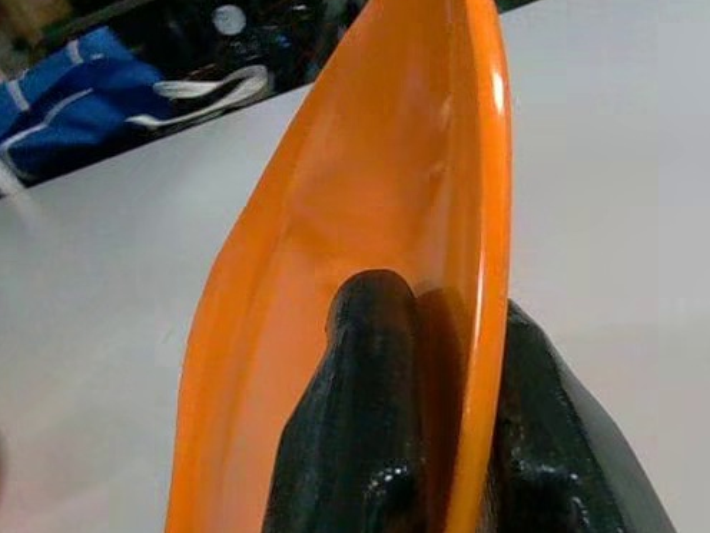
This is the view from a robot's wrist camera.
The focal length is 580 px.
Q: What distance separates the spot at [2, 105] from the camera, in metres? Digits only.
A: 0.768
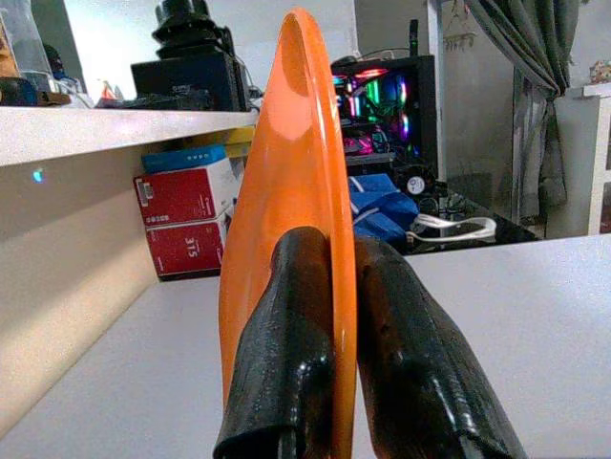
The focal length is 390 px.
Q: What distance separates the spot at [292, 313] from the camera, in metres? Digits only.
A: 0.064
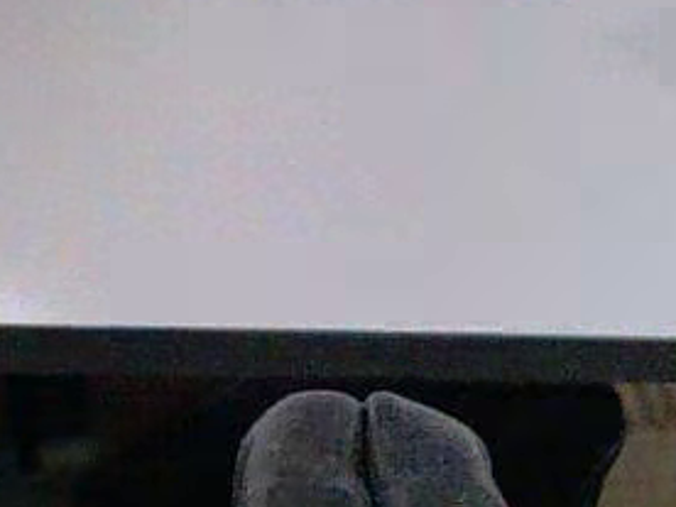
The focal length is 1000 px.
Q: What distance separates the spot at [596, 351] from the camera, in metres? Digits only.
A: 0.275
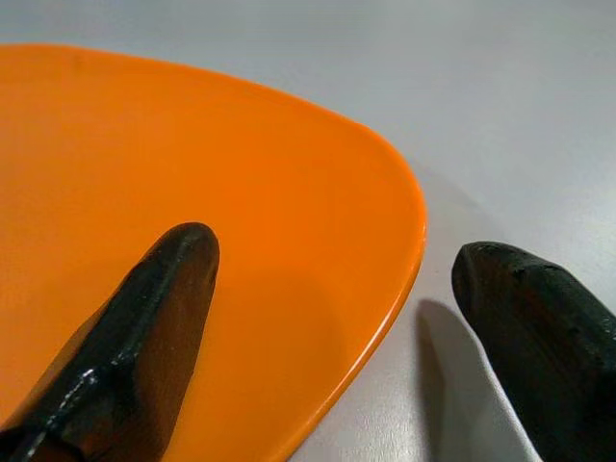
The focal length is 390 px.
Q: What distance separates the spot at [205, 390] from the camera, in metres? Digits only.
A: 0.084
